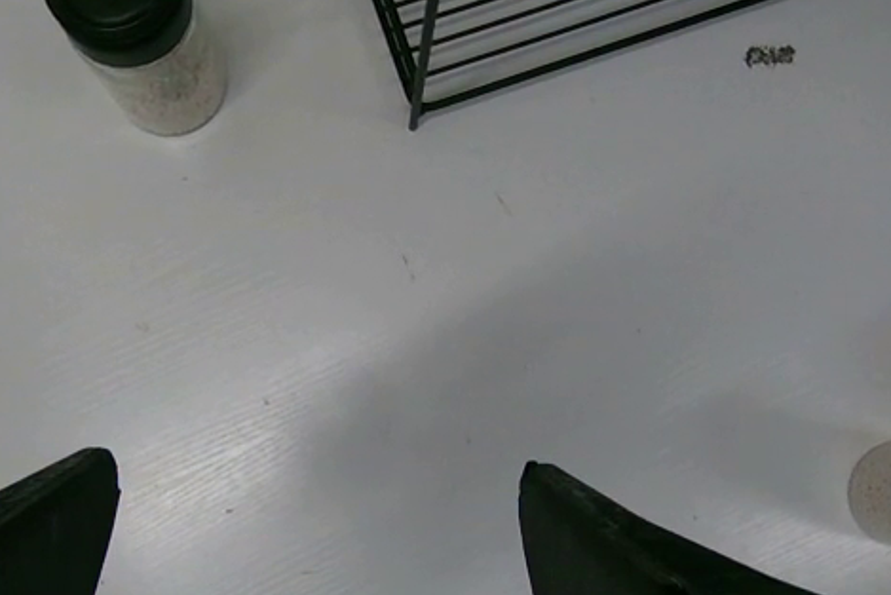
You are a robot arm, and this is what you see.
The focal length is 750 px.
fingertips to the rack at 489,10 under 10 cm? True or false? False.
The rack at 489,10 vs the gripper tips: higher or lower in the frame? Higher.
